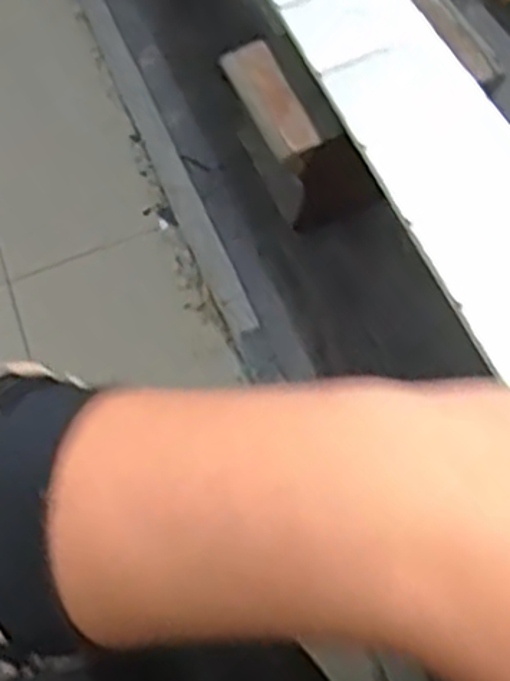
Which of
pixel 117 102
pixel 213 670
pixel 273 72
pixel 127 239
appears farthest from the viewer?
pixel 117 102

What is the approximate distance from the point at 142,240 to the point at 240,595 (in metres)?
1.136

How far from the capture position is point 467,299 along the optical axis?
0.299 meters

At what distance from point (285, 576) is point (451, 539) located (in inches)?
1.62

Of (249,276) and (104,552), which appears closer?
(104,552)

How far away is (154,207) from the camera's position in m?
1.363

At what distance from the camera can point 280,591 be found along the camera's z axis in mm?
229

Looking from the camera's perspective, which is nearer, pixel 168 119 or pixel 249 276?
pixel 249 276

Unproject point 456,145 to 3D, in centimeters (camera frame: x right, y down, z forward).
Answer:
(7.6, -7.3, 33.6)

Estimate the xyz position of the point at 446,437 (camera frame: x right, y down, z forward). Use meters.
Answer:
(0.047, 0.023, 0.226)

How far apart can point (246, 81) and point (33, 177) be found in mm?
1112

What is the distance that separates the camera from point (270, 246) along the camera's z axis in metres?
0.412

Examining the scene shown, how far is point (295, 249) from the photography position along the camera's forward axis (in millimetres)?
407

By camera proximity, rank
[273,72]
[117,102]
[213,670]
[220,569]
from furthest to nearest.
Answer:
1. [117,102]
2. [213,670]
3. [273,72]
4. [220,569]

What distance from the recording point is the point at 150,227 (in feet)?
4.422

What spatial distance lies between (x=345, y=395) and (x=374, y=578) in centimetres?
4.6

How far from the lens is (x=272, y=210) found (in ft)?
1.364

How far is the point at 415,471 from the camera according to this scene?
222mm

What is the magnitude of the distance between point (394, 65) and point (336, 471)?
19.5 centimetres

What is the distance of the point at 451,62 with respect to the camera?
1.177ft

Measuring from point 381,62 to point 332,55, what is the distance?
2.0cm

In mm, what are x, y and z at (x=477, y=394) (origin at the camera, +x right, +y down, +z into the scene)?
(57, 14, 236)
